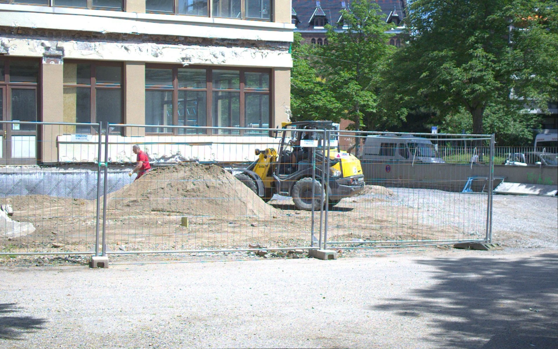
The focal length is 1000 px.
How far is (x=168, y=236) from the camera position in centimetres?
1919

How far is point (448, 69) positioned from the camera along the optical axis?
4493cm

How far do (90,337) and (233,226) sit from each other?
40.2ft

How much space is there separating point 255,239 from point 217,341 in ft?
32.7

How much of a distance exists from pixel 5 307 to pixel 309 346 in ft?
12.2

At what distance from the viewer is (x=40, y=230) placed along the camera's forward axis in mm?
19027

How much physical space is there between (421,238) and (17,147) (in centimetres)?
1751

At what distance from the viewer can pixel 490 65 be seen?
4376 cm

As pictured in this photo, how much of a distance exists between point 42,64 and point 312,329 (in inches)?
1243

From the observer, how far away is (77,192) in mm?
33372

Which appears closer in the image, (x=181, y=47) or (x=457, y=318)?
(x=457, y=318)

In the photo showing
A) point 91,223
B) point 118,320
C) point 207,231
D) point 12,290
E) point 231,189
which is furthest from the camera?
point 231,189

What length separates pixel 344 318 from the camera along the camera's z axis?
963 centimetres

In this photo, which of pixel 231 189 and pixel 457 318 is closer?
pixel 457 318

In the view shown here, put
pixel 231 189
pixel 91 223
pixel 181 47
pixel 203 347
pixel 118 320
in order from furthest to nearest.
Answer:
pixel 181 47, pixel 231 189, pixel 91 223, pixel 118 320, pixel 203 347

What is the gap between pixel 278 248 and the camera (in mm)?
16885

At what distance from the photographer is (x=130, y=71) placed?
113 ft

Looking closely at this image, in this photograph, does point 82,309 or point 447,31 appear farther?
point 447,31

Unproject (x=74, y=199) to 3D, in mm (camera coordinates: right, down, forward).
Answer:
(-5642, 797, 27766)

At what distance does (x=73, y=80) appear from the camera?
33.5 m

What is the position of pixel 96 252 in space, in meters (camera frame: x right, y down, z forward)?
(-2.84, 1.27, 15.59)

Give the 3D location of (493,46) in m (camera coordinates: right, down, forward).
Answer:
(10.02, -5.70, 46.04)

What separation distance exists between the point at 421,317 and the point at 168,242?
881cm
